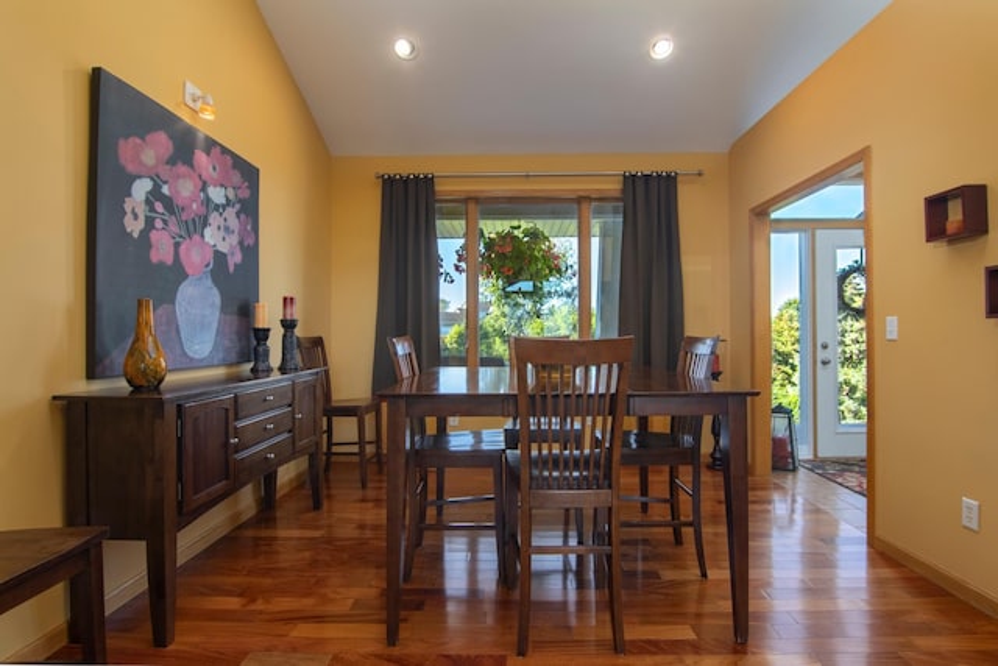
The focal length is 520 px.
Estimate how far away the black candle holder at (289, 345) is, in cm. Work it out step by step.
Edges: (289, 317), (289, 373)
Real size ≈ 33.0 cm
Apparent size = 373 - 317 = 56 px
Distance = focal length * real size / apparent size = 520 * 33.0 / 56 = 306.4 cm
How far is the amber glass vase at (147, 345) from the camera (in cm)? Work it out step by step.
Edges: (145, 297), (145, 391)
Real size ≈ 33.9 cm
Apparent size = 391 - 297 = 94 px
Distance = focal length * real size / apparent size = 520 * 33.9 / 94 = 187.5 cm
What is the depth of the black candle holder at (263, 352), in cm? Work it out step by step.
Edges: (261, 327), (261, 377)
Real size ≈ 27.4 cm
Apparent size = 377 - 327 = 50 px
Distance = focal length * real size / apparent size = 520 * 27.4 / 50 = 285.0 cm
